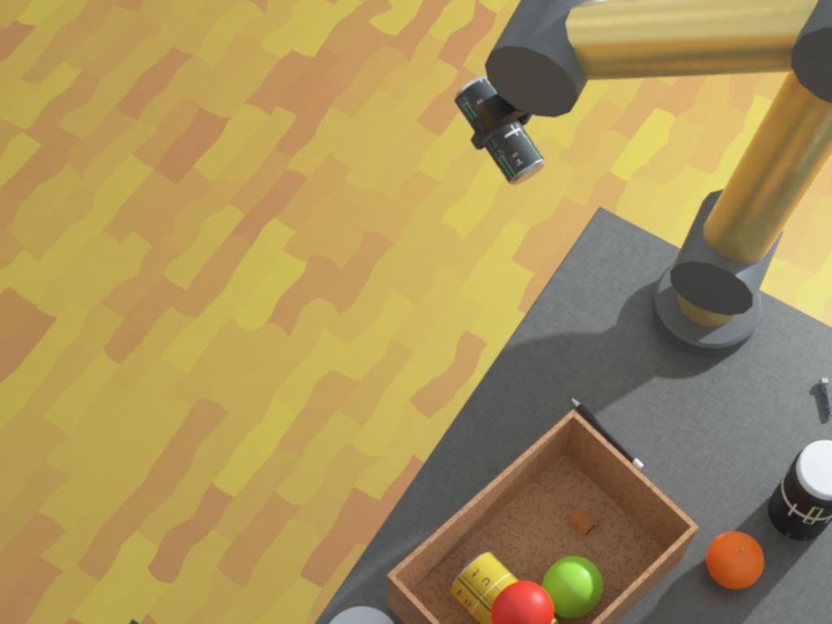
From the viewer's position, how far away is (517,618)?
4.977ft

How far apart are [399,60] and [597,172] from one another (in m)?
0.494

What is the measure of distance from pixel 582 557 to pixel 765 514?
23.7cm

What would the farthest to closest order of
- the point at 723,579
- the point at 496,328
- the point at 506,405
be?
the point at 496,328 → the point at 506,405 → the point at 723,579

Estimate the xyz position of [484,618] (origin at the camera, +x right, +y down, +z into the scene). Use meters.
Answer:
(0.079, 0.354, 1.603)

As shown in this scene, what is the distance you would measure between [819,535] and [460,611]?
451 mm

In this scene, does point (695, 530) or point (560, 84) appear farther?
point (695, 530)

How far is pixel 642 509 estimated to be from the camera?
1.667m

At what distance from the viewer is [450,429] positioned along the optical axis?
5.811 feet

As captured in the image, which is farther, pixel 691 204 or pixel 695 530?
pixel 691 204

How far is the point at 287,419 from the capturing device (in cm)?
254.8

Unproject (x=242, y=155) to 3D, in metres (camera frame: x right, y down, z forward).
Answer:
(-0.353, -0.319, 2.827)

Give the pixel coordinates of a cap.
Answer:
(582, 522)

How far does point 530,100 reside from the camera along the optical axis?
4.898 ft

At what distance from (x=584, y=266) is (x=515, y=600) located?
0.537 m

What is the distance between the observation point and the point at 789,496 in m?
1.627

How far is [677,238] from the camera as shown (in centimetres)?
273.8

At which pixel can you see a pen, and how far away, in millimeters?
(608, 435), 1760 millimeters

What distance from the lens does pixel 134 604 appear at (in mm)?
2382
